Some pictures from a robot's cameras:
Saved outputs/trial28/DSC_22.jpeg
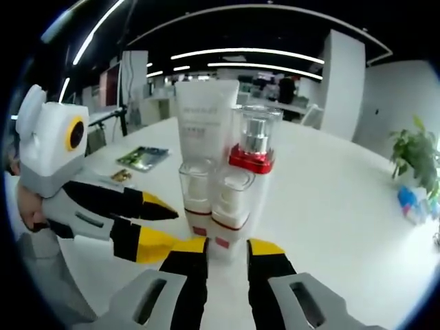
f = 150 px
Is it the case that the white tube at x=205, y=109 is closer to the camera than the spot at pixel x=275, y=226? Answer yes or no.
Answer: Yes.
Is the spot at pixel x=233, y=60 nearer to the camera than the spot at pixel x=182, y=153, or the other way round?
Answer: the spot at pixel x=182, y=153
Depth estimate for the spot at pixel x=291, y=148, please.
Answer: It's 49.4 cm away.
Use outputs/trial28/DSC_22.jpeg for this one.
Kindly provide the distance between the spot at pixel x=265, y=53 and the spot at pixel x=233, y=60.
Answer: 91.7 cm
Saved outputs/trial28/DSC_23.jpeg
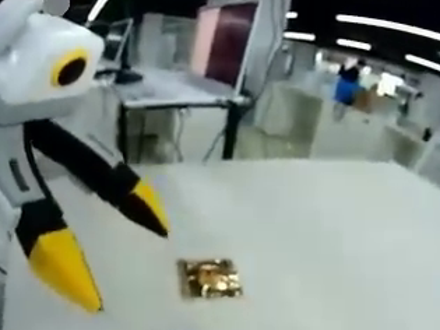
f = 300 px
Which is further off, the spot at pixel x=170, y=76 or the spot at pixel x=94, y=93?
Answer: The farther one is the spot at pixel x=94, y=93.
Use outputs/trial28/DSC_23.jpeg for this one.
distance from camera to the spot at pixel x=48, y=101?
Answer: The depth is 16.4 cm.
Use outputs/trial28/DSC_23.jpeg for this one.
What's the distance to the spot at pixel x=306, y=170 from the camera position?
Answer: 68.5 cm or so.
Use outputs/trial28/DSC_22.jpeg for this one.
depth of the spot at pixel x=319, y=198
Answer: Somewhere near 26.7 cm.
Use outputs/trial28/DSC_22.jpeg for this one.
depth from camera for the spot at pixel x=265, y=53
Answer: It's about 300.4 cm away.
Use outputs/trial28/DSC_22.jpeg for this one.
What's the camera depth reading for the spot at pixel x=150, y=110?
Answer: The spot at pixel x=150, y=110 sits about 293.0 cm away.
